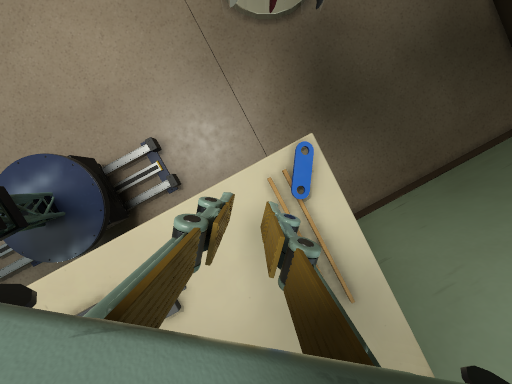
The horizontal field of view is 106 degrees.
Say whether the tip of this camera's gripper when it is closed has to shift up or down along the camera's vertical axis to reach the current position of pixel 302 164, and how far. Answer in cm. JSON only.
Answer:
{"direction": "up", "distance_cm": 6.8}

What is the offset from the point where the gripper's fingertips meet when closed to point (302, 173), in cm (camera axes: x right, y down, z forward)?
(7.8, -5.4, 9.4)

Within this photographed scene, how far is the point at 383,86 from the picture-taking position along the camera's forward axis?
44.87 inches

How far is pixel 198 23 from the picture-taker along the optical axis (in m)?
1.083

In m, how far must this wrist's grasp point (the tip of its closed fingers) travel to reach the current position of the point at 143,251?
0.206

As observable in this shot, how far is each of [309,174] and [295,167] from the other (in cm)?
2.4

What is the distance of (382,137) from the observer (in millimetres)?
1159

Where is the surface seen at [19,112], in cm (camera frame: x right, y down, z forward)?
(-131.3, -44.1, 108.1)

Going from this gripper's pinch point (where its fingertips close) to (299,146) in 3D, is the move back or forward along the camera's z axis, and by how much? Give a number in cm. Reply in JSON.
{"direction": "forward", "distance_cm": 9.4}

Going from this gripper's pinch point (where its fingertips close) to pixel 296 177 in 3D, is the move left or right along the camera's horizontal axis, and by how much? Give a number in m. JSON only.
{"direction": "right", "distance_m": 0.069}

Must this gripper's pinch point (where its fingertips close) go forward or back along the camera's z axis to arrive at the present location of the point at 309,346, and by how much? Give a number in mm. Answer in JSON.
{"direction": "back", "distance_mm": 116}

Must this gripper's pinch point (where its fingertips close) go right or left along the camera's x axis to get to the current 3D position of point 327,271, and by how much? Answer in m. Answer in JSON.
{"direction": "right", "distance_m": 0.124}

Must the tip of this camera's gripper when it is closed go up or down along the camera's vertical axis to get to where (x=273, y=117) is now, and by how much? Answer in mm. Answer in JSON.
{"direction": "up", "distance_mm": 459}

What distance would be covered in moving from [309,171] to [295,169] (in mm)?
22

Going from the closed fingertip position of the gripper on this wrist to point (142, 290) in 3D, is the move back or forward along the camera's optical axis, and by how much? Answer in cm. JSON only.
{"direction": "back", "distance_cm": 13.6}

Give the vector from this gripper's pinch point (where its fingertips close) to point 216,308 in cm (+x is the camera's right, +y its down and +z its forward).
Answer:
(-5.5, 16.0, 11.4)

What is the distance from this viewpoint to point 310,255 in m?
0.118

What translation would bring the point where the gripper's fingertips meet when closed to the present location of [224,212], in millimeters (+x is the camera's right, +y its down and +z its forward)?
(-16, -11, -47)

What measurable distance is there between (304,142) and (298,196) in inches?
3.22

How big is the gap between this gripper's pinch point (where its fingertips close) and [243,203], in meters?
0.105
